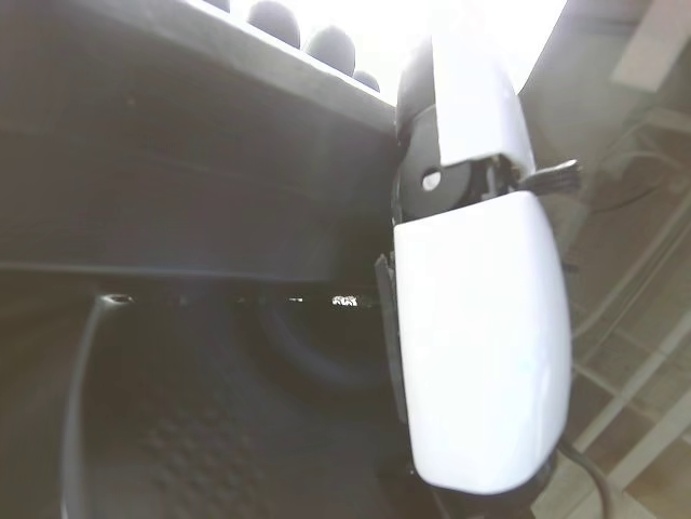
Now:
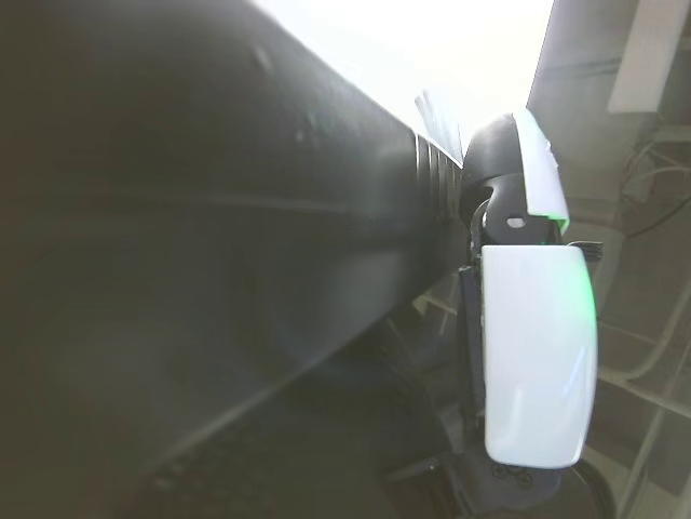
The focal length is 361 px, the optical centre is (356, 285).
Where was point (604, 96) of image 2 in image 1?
[610, 60]
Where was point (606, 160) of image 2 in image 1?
[594, 131]
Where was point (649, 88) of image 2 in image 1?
[657, 62]
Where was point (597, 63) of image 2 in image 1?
[614, 20]
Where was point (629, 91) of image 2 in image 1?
[637, 61]
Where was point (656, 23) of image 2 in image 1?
out of view
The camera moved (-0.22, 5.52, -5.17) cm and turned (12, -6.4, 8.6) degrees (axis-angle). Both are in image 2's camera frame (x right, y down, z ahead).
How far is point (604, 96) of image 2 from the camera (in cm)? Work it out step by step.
In image 1: (610, 60)
Lens distortion: too large to triangulate
Depth ≈ 174.0 cm
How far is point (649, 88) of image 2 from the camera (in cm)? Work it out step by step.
In image 1: (657, 62)
Lens distortion: too large to triangulate
Depth ≈ 159.8 cm
